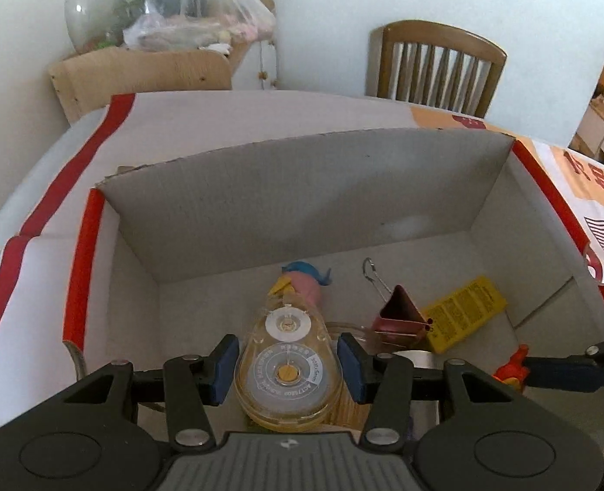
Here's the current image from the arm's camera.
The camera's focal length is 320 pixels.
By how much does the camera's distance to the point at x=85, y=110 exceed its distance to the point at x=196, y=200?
Around 26.7 centimetres deeper.
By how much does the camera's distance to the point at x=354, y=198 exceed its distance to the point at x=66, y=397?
Around 14.8 centimetres deeper.
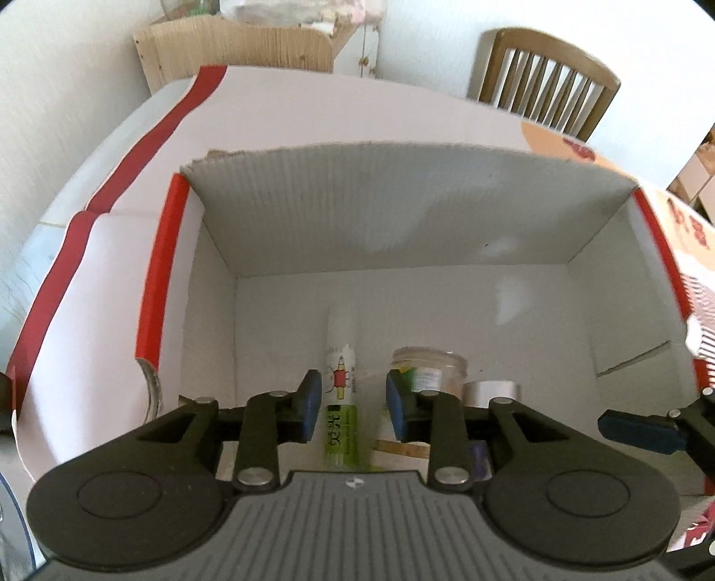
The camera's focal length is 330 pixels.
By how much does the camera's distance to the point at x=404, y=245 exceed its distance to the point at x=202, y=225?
Around 5.2 centimetres deeper.
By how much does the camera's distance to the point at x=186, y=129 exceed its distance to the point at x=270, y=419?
Around 23.3 centimetres deeper.
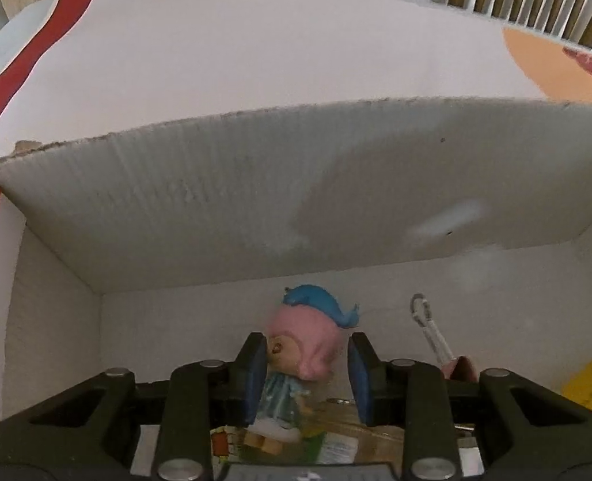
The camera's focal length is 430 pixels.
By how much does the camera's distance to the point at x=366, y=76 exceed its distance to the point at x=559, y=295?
Around 8.5 centimetres deeper.
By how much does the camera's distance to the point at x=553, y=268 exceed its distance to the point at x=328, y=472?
Around 15.4 centimetres deeper.
